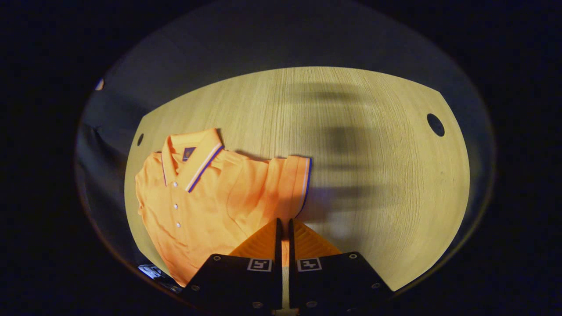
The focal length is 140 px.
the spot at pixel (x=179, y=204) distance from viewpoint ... 0.186 meters
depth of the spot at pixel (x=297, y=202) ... 0.145 meters
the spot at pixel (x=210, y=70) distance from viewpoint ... 0.218 meters
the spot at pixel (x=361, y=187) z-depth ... 0.141 meters
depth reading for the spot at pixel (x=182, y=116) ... 0.253 meters
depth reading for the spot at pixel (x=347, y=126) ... 0.164 meters
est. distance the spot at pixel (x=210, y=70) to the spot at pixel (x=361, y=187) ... 0.371 meters
